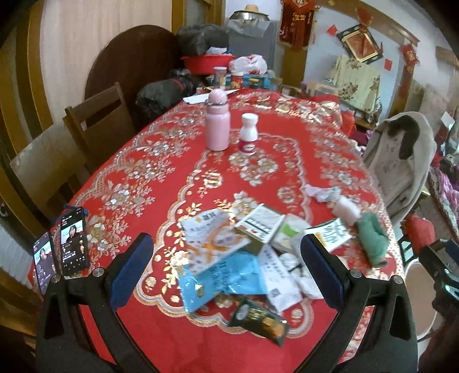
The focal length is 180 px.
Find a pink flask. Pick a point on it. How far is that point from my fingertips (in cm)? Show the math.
Where the fingertips would meet: at (226, 233), depth ~ 13.1 cm
Pink flask: at (217, 120), depth ~ 41.9 cm
Forward = object depth - fingertip depth = 41.9 - 13.1 = 28.8 cm
Right of the fingertips ~ -2.4 cm
Down from the fingertips ~ -20.2 cm
Straight-line distance = sqrt(forward**2 + right**2 + down**2) = sqrt(28.8**2 + (-2.4)**2 + (-20.2)**2) = 35.3 cm
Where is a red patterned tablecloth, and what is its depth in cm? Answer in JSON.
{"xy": [160, 330], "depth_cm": 17.3}
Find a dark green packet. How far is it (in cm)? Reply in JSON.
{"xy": [259, 321], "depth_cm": 17.1}
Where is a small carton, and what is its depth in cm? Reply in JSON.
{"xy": [259, 225], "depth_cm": 25.0}
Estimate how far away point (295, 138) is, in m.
0.57
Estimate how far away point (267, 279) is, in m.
0.22
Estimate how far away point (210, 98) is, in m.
0.39
